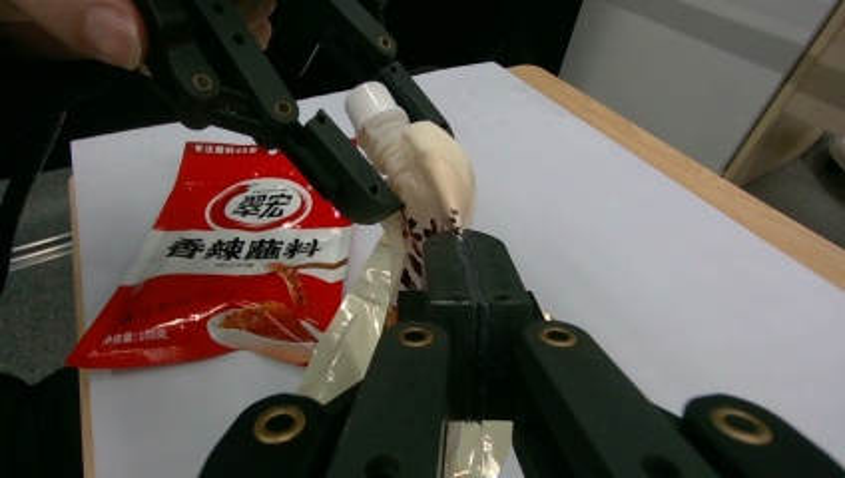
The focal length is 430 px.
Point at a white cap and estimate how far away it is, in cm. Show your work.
Pixel: (371, 102)
Edge pixels: (347, 113), (392, 97)
Size in pixels = √((392 - 347)² + (113 - 97)²) = 48 px
Actual size ≈ 1.8 cm
Depth = focal length × actual size / size in pixels = 430 × 1.8 / 48 = 16.1 cm
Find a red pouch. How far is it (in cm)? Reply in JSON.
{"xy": [230, 287], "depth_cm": 27.7}
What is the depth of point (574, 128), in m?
0.483
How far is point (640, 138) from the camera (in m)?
0.514
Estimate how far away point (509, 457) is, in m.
0.234
